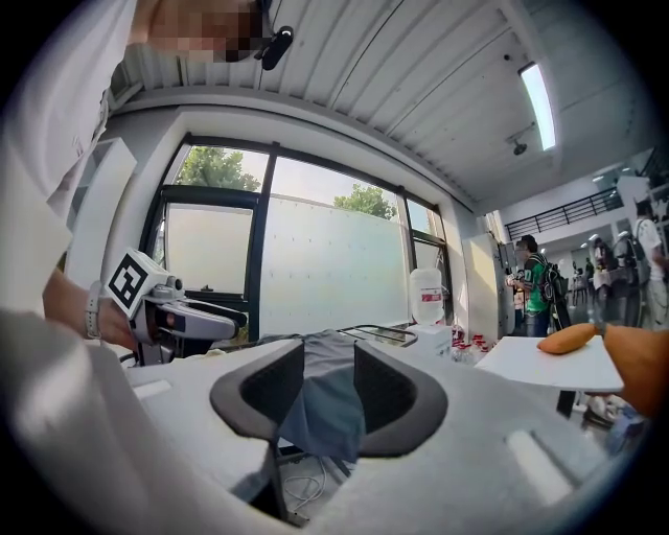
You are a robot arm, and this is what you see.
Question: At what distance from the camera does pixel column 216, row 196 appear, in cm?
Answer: Maybe 102.8 centimetres.

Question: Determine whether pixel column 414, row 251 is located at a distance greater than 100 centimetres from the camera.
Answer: yes

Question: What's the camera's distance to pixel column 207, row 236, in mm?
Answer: It's about 1091 millimetres away.

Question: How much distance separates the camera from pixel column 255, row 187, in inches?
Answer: Approximately 49.0 inches.

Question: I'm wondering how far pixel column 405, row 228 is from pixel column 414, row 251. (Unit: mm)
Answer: Somewhere around 315 millimetres.

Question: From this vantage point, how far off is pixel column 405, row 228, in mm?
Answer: Its depth is about 1852 millimetres.

